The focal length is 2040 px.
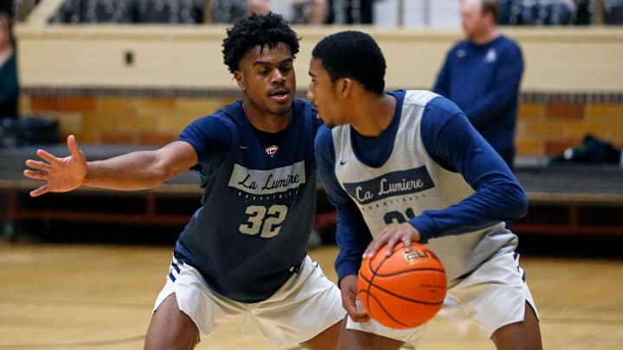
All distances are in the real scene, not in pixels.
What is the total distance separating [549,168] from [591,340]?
6.19 metres

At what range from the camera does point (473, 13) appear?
1363 centimetres

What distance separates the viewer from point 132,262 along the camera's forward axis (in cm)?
1750

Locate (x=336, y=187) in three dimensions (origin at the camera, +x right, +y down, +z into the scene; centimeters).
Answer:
(9, 5, 726)

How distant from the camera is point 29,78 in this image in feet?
71.2

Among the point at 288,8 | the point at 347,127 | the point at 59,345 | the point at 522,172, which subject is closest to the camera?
the point at 347,127

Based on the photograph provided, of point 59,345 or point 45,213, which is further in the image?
point 45,213

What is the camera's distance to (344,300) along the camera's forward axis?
6.92 meters

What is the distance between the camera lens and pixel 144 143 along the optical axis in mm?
21246

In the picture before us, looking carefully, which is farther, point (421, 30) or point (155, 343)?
point (421, 30)

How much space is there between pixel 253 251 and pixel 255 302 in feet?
0.87

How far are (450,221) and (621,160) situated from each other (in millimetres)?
11548

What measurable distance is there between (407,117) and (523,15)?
1285 centimetres

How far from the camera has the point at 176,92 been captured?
21.1 meters

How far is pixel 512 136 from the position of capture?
13849mm

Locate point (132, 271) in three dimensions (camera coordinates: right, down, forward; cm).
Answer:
(-144, 78, 1642)

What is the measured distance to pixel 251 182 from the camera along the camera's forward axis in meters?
7.74

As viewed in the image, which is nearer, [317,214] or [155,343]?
[155,343]

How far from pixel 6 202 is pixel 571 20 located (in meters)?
5.88

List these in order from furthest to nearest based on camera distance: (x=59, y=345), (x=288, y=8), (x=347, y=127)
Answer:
1. (x=288, y=8)
2. (x=59, y=345)
3. (x=347, y=127)

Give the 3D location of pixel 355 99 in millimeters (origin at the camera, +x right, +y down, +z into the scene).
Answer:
(143, -247, 6689)

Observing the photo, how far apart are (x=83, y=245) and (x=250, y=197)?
12276mm

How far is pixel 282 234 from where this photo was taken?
26.1 ft
